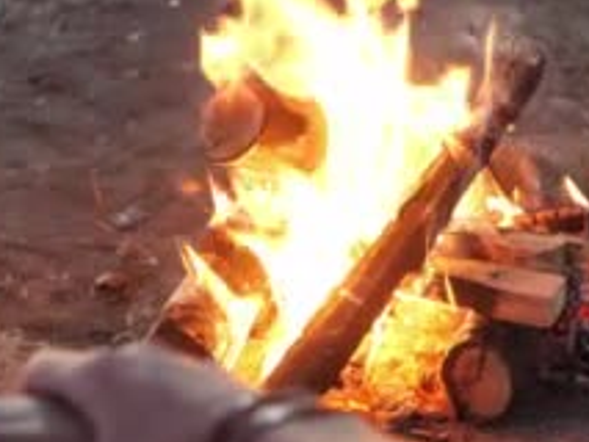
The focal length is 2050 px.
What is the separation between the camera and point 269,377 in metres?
4.40

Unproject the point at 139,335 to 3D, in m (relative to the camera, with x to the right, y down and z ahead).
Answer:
(-0.38, 0.28, 5.00)

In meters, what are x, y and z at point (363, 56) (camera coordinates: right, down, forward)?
(0.17, -0.41, 5.07)

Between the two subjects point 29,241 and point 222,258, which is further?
point 29,241

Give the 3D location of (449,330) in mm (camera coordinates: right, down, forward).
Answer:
(352, 248, 4647)

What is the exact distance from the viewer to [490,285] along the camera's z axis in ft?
14.9

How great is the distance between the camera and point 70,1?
7440mm

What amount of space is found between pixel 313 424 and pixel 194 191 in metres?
3.70

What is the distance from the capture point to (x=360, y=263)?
4.45 metres

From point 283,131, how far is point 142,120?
1764 millimetres

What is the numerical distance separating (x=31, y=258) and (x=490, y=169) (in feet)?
4.17

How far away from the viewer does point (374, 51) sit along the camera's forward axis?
5.08 metres

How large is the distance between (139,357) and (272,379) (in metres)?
2.12

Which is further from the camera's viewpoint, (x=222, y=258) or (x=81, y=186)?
(x=81, y=186)

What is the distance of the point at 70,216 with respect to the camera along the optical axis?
5753 millimetres

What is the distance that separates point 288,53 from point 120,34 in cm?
211

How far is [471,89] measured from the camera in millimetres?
5414

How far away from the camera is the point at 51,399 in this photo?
2.29 m

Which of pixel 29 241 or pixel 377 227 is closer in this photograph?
pixel 377 227

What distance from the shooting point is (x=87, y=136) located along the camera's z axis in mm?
6319

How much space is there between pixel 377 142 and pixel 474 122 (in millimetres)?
299
